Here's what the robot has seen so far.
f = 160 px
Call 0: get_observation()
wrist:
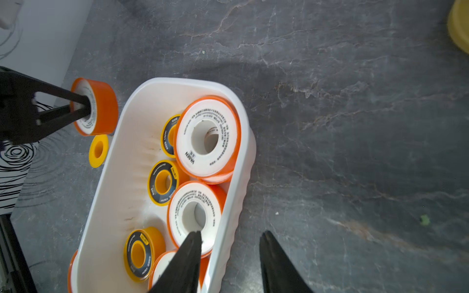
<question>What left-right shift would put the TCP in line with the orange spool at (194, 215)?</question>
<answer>Something like 40 millimeters left.</answer>
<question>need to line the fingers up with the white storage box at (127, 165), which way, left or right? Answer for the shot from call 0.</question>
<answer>Left!</answer>
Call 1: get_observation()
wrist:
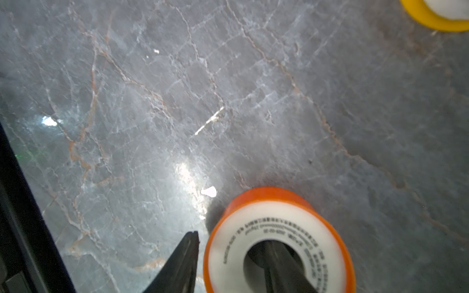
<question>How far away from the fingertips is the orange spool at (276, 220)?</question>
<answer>Looks like 31 millimeters.</answer>
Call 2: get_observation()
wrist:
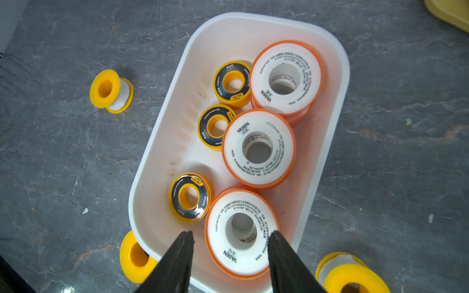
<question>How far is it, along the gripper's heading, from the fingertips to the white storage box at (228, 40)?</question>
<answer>162 millimeters along the approach axis.</answer>
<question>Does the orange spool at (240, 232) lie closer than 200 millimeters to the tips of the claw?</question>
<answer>yes</answer>
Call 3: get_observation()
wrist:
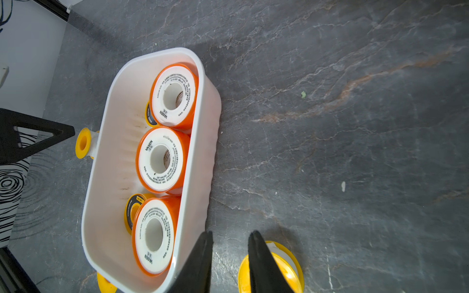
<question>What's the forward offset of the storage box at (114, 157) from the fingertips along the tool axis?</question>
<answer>Still 146 millimeters.</answer>
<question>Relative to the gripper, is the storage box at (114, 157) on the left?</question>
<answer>yes</answer>
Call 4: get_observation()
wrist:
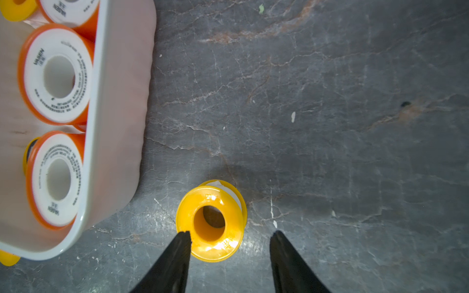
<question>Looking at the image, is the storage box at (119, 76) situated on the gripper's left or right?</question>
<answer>Confirmed: left.</answer>
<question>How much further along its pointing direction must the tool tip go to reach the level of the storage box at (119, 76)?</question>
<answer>Close to 66 millimeters.</answer>
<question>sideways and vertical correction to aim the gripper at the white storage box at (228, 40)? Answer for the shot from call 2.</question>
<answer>Needs 3 millimeters left and 104 millimeters up to point at the white storage box at (228, 40).</answer>
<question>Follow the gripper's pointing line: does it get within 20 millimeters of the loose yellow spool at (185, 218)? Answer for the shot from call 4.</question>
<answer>no</answer>
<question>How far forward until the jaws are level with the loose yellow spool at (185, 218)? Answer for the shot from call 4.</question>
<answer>Approx. 34 millimeters.</answer>
